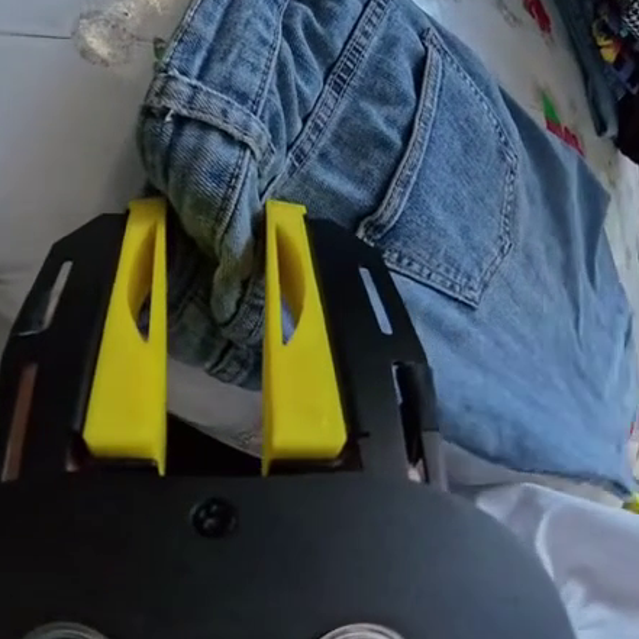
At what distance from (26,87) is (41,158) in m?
0.03

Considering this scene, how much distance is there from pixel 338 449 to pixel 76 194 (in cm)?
14.7

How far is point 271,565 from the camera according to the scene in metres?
0.05

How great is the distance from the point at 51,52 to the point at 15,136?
44 mm

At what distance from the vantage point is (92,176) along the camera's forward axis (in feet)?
0.48

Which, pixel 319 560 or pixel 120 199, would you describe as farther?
pixel 120 199

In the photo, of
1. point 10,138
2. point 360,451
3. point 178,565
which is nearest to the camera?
point 178,565

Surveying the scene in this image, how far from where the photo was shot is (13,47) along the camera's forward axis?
11.4cm

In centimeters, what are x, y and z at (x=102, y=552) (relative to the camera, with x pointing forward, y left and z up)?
(4.8, 2.7, -3.4)

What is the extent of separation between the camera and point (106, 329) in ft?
0.25

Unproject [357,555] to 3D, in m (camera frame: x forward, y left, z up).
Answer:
(0.056, -0.007, -0.034)

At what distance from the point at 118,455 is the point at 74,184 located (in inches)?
5.19

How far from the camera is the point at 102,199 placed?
152 millimetres

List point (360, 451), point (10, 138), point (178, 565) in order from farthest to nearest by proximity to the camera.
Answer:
1. point (10, 138)
2. point (360, 451)
3. point (178, 565)

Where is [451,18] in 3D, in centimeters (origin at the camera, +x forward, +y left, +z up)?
(30.0, -13.8, 26.0)

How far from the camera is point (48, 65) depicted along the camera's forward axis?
0.412 feet

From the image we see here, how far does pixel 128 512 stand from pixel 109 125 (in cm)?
16.2

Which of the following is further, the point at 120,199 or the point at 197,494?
the point at 120,199

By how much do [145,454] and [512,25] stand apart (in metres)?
0.54

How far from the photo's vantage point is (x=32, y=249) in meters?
0.14

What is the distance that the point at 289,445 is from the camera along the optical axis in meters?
0.07

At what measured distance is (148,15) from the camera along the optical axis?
0.15 m

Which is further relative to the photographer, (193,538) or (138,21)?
(138,21)
